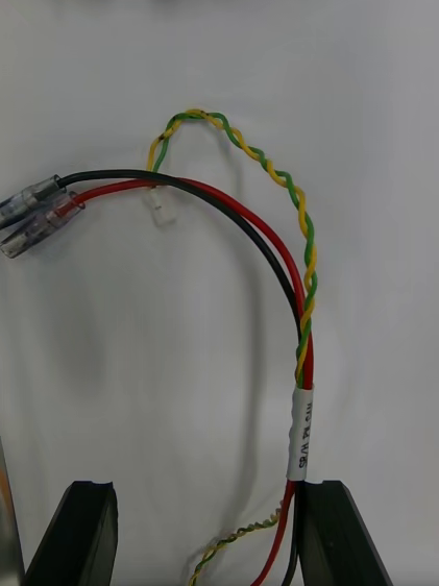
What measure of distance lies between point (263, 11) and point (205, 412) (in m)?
0.102

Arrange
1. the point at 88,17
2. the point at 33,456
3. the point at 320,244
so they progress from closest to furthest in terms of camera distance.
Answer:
1. the point at 88,17
2. the point at 320,244
3. the point at 33,456

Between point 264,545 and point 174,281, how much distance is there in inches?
4.17

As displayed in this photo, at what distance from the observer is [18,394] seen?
118 mm

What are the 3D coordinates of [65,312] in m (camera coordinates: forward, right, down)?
(0.108, -0.041, 0.005)

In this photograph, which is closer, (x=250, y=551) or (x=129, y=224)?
(x=129, y=224)

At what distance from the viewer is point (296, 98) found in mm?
90

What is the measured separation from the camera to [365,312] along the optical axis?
0.365ft

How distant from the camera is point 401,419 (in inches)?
4.96

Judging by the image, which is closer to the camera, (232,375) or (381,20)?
(381,20)

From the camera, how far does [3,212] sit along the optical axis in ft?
0.315

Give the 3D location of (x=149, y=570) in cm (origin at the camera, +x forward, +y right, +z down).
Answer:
(15.0, -2.6, 10.3)

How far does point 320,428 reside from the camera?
0.414ft

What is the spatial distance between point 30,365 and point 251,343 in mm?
63

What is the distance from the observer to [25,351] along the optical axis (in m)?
0.113

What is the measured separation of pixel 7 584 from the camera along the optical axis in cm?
14.0

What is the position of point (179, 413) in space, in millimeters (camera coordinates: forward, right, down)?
(122, -12, 36)

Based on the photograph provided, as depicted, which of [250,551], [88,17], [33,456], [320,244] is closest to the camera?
[88,17]

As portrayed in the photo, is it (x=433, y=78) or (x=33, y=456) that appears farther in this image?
(x=33, y=456)

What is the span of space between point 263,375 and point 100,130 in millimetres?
77

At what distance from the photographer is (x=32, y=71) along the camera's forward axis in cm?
8.6

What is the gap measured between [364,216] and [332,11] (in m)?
0.044

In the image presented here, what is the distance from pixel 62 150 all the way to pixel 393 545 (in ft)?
0.551
